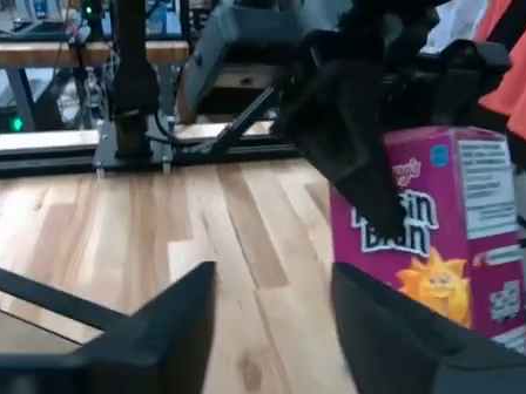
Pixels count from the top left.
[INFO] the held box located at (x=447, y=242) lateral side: right
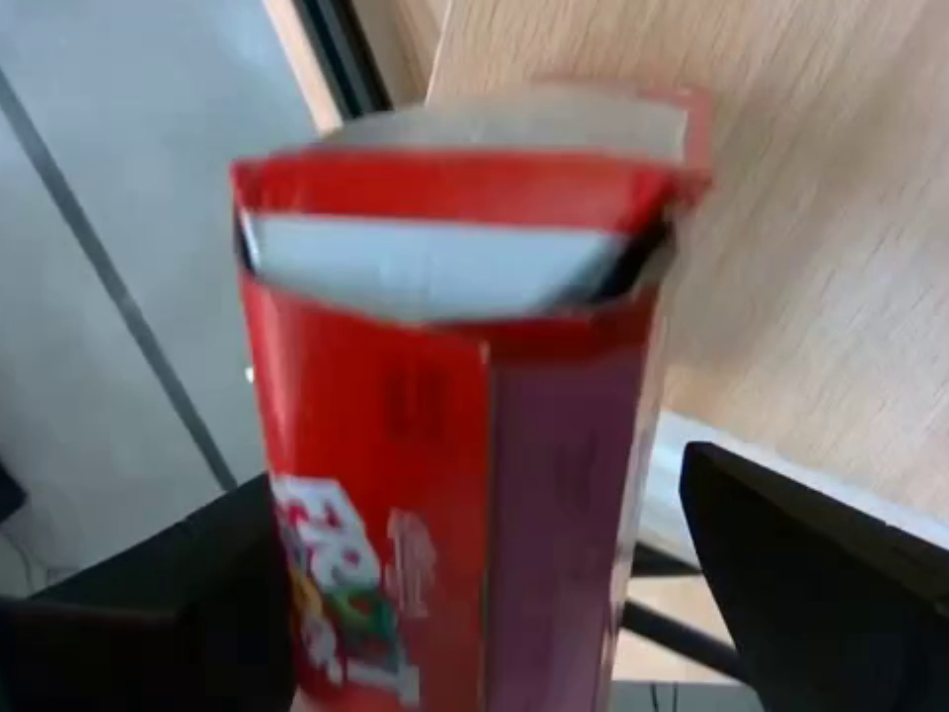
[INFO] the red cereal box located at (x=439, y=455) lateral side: left
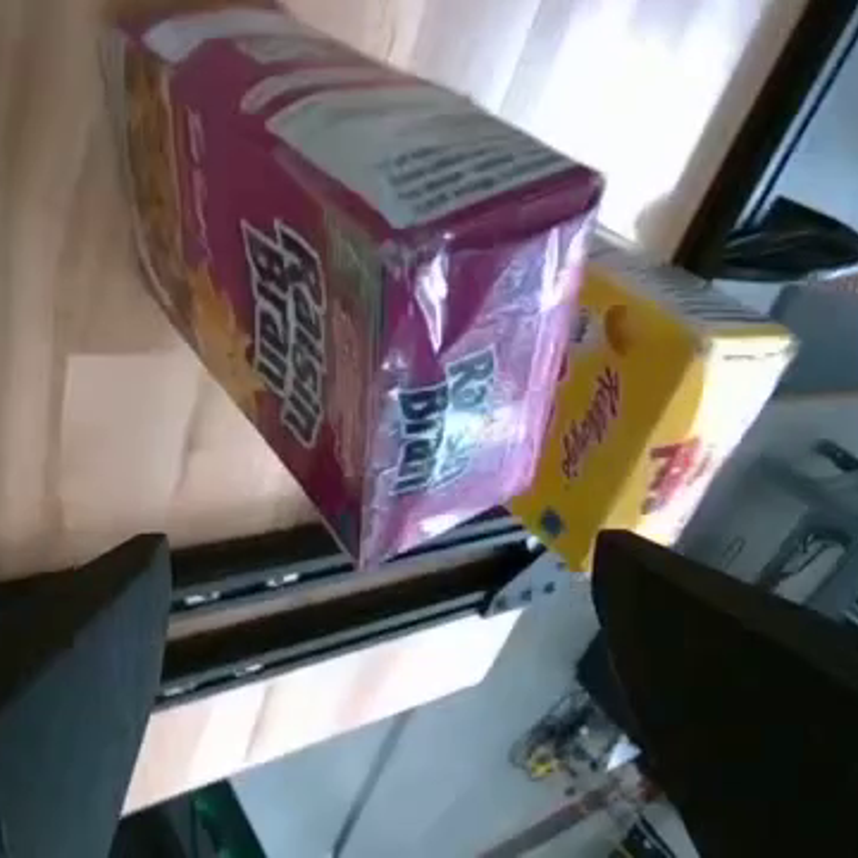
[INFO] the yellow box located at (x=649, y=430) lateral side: right
